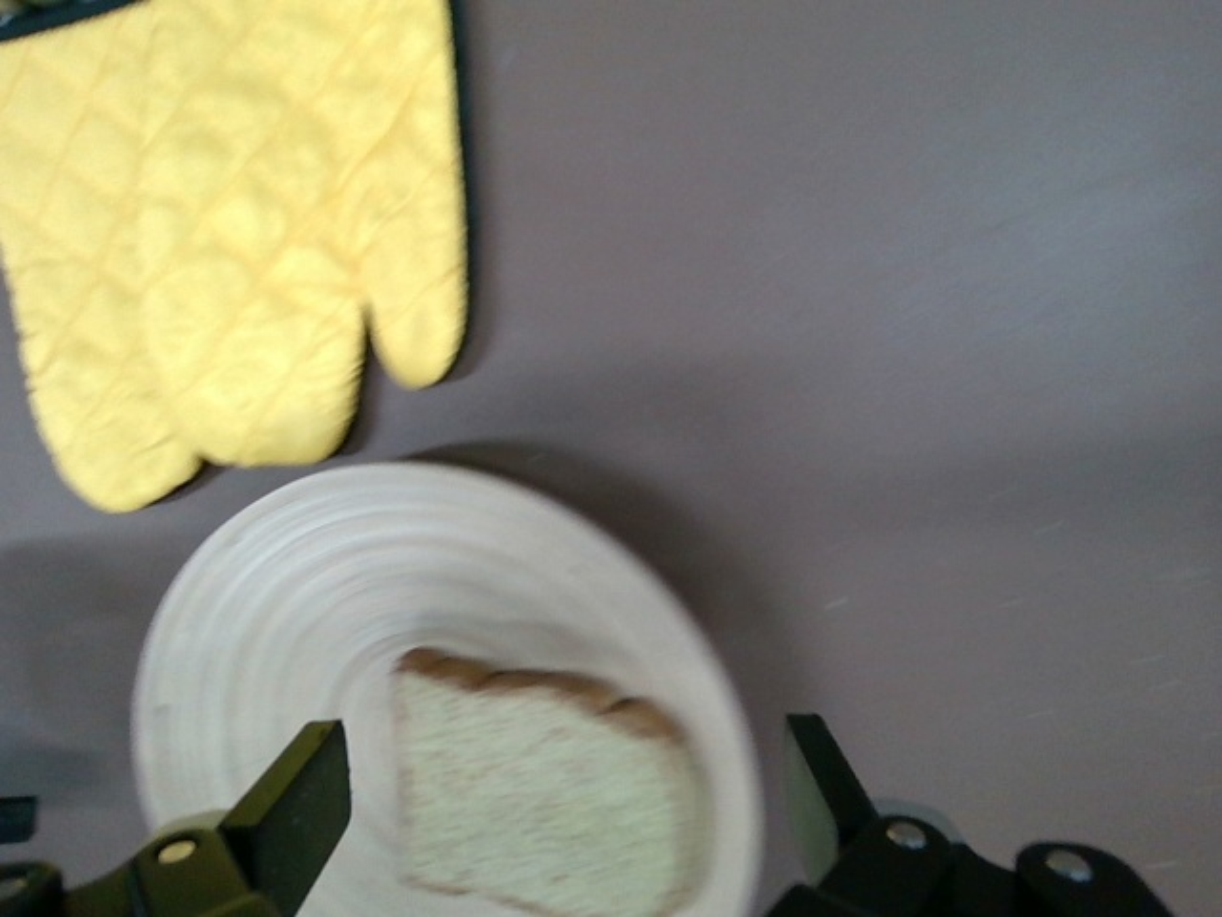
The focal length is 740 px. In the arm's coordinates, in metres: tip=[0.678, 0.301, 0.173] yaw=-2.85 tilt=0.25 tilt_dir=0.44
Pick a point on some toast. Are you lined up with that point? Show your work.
Toast: pixel (545, 793)
Where the gripper would land: (684, 535)
Gap right in the image ≈ -0.059 m
Gap up in the image ≈ -0.118 m
Image right, in the arm's axes = (cos(yaw), sin(yaw)) = (cos(-2.85), sin(-2.85)) = (-0.958, -0.287)
Image up, in the arm's axes = (-sin(yaw), cos(yaw)) = (0.287, -0.958)
Move = gap right × image right + gap up × image up = -0.059 × (-0.958, -0.287) + (-0.118) × (0.287, -0.958) = (0.023, 0.130) m
New position = tip + move = (0.678, 0.301) + (0.023, 0.130) = (0.701, 0.431) m
Length of the move = √(0.023² + 0.130²) = 0.132 m
Lined up (within 0.02 m)? 0.132 ≥ 0.02, so no
